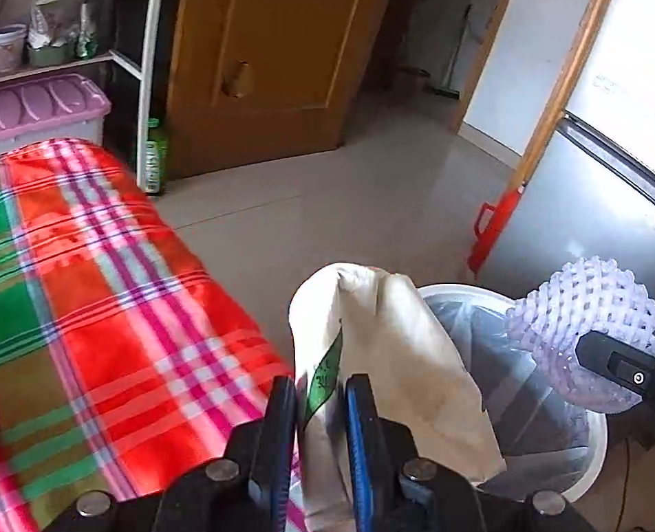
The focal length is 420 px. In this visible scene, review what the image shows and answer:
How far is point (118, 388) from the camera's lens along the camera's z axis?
0.192 meters

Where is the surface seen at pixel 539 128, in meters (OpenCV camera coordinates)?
(0.637, -0.416, 1.112)

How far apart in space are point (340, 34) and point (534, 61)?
133.1 cm

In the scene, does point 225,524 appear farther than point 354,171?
No

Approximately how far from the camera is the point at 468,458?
0.398 feet

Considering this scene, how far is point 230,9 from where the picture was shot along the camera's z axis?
3.323ft

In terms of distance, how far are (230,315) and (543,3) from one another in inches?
97.69

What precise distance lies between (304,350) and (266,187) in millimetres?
1308

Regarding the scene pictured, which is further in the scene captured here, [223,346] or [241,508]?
[223,346]

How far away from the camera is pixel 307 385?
115mm

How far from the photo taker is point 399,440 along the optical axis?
0.088 meters

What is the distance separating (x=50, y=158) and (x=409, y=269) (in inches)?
41.66

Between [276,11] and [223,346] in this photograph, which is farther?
[276,11]

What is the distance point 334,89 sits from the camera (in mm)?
1502

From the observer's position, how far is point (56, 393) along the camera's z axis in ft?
0.586

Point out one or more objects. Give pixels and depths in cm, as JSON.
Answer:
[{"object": "crumpled paper bag", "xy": [393, 390], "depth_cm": 12.9}, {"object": "desk", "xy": [104, 287], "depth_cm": 23.9}]

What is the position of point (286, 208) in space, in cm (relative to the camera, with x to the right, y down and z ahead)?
(-12.8, -18.1, 132.3)

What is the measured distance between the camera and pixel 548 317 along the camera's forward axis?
0.184 m
